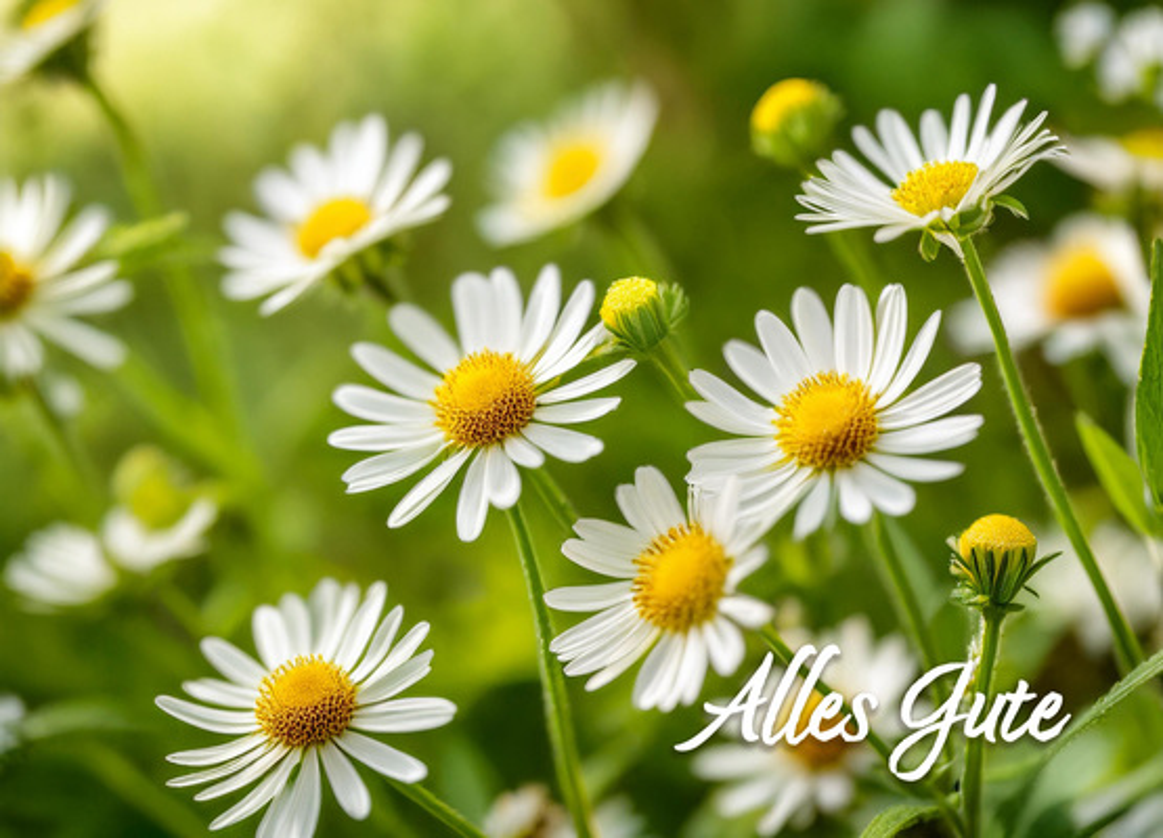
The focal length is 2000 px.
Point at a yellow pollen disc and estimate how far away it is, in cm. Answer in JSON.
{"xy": [682, 579], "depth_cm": 19.3}
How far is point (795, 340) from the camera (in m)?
0.20
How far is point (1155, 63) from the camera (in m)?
0.26
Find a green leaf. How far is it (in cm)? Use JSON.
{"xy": [1117, 476], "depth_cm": 22.0}
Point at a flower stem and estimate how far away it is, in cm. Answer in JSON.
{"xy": [1048, 466], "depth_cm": 20.3}
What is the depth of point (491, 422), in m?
0.21
